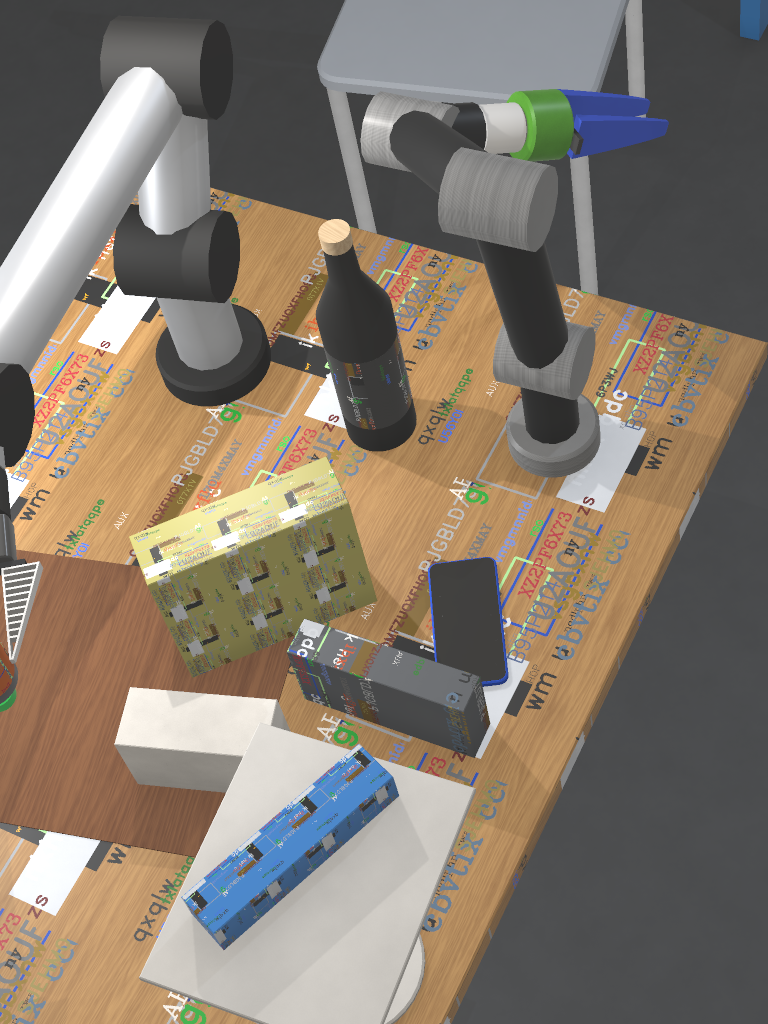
Q: Work out whether the phone at (x=468, y=618) or point (x=36, y=372) is the more distant one.
A: Point (x=36, y=372)
Q: Order the bottle at (x=363, y=348) and point (x=376, y=866) by distance to the camera: which is closest?
A: Point (x=376, y=866)
Q: how far between the phone at (x=468, y=618) and the bottle at (x=363, y=348)
Roughly is fine.
A: Approx. 0.3 meters
Q: Length of the straight line joining point (x=566, y=365) and the box at (x=291, y=846)? Roughly is fine.
A: Approx. 0.6 meters
Q: Which of the box at (x=291, y=846) and point (x=562, y=992) is at the greater distance from the camera?
A: Point (x=562, y=992)
Q: Would point (x=566, y=365) be more than 4 meters from the camera in this shot? (Y/N)
A: N
Q: Work out which of point (x=531, y=846) and point (x=543, y=14) is closer to the camera.
A: Point (x=531, y=846)
